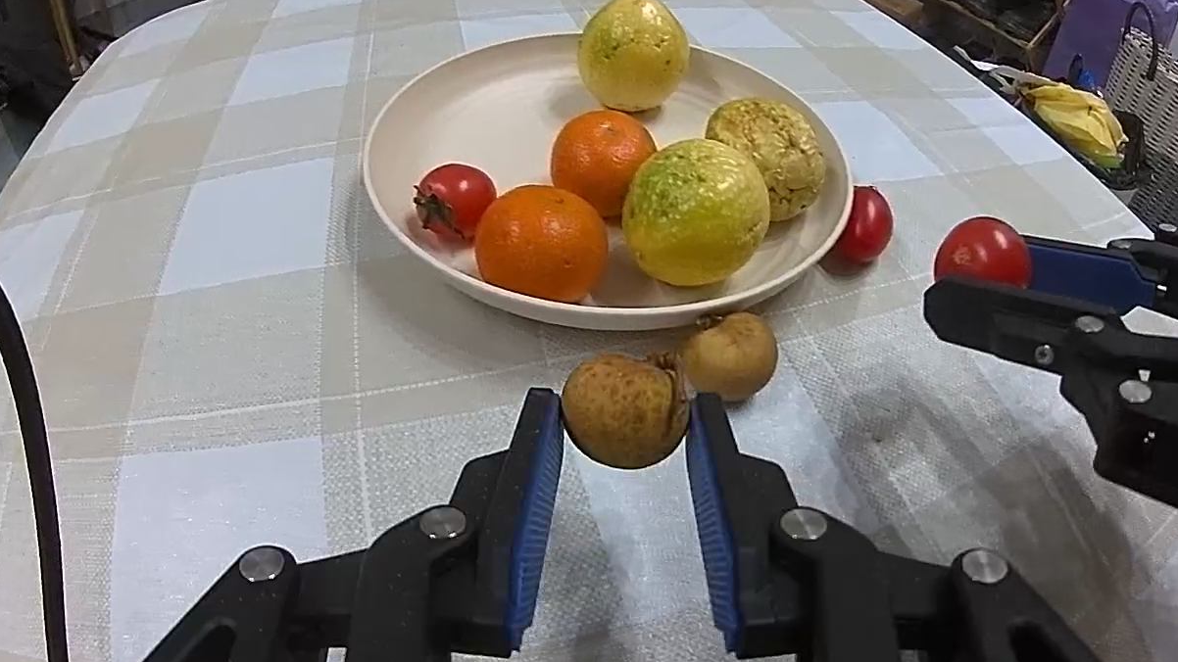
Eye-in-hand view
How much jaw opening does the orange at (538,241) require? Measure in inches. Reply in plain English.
The orange at (538,241) is approximately 2.0 in in width.
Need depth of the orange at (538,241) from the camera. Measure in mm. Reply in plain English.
Measured from the camera, the orange at (538,241) is 225 mm away.
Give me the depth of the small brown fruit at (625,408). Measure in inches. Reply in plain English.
Measured from the camera, the small brown fruit at (625,408) is 4.6 in away.
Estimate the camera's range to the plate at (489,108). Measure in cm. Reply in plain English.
The plate at (489,108) is at a depth of 34.8 cm.
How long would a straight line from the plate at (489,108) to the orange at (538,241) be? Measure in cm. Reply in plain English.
The straight-line distance between the plate at (489,108) and the orange at (538,241) is 15.6 cm.
